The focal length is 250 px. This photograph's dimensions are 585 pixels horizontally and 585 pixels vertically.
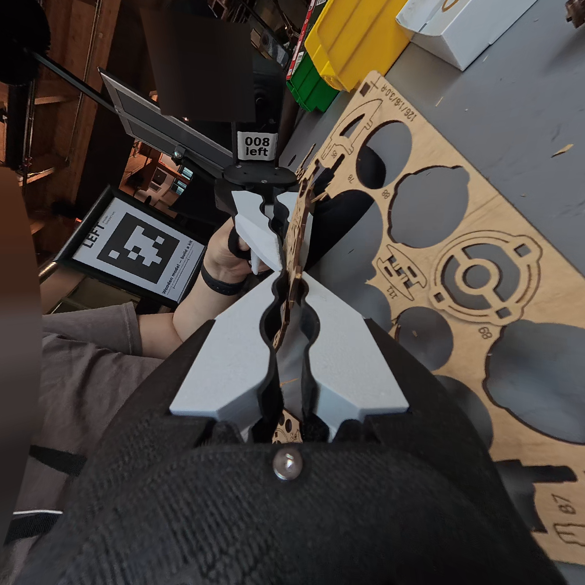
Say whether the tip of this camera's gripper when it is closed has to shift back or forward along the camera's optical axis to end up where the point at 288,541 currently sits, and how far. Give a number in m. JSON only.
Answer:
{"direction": "back", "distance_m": 0.113}

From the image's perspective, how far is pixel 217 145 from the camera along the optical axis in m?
0.571

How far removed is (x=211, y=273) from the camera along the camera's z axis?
330 mm

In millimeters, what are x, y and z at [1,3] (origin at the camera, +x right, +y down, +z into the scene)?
(-1226, -1216, 1033)

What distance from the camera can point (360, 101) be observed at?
11.6cm

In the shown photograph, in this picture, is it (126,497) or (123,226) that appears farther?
(123,226)

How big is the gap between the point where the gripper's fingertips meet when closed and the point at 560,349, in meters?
0.120

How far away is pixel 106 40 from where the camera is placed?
3560 mm

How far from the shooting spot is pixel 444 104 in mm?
194

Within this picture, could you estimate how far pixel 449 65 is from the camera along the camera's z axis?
0.214m

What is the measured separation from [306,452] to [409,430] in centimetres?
2.7

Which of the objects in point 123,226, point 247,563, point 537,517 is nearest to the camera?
point 247,563

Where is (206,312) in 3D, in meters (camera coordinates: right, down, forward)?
(-0.132, 0.030, 0.377)

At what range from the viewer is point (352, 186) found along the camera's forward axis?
0.391ft

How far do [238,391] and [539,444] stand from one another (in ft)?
0.292

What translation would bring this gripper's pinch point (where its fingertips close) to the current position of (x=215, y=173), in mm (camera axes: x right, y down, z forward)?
(-222, -333, 562)

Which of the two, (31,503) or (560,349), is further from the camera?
(31,503)

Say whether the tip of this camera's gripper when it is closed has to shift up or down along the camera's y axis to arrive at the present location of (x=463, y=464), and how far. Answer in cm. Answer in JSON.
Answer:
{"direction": "down", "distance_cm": 5.1}

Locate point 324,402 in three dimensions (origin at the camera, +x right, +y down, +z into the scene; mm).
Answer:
(9, 31, 70)

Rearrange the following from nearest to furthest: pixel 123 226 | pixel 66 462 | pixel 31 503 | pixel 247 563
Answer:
pixel 247 563 < pixel 31 503 < pixel 66 462 < pixel 123 226

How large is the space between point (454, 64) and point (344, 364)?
266 millimetres

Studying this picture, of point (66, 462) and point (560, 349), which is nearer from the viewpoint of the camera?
point (560, 349)

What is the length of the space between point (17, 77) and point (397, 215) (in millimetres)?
2060

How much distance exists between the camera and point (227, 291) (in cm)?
34.5

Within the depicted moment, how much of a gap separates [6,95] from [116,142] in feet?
5.040

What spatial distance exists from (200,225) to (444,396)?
4.511 feet

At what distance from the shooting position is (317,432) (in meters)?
0.145
